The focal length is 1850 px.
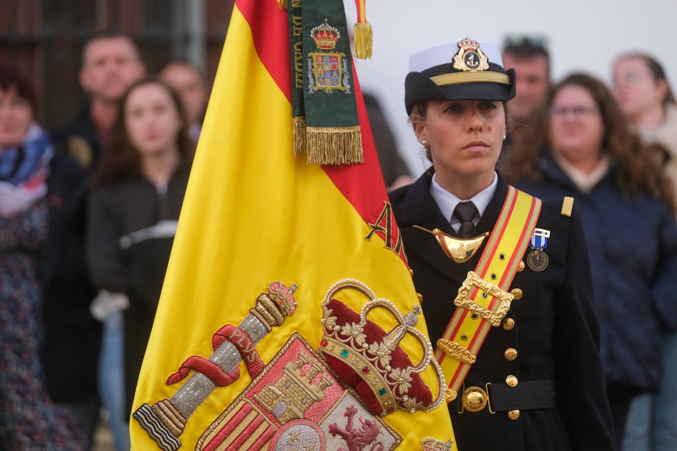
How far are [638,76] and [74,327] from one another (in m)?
3.54

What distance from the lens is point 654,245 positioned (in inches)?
337

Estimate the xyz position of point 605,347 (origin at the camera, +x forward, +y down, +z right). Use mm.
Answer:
(8297, 548, 1197)

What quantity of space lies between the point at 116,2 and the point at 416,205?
34.9ft

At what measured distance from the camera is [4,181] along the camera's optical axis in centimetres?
1070

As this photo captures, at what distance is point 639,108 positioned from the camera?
1054cm

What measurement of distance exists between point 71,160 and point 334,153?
6222 mm

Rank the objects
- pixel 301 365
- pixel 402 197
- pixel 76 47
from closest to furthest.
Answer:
pixel 301 365
pixel 402 197
pixel 76 47

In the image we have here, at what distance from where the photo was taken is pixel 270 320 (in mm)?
5211

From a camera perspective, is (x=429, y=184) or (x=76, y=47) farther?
(x=76, y=47)

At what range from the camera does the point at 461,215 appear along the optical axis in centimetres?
568

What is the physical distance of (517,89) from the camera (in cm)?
1035

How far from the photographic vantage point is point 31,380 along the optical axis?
10414mm

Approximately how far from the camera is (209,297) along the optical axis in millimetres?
5141

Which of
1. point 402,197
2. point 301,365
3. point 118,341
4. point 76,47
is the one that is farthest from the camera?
point 76,47

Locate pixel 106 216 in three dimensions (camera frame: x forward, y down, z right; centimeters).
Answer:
(934, -4, -117)

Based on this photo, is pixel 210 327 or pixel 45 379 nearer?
pixel 210 327

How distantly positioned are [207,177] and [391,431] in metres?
0.88

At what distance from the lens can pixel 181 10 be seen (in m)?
16.0

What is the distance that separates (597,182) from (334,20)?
12.6 feet

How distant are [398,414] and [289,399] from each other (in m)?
0.33

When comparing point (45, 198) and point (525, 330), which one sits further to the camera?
point (45, 198)

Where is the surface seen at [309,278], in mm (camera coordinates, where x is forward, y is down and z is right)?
(5273, 151, -83)
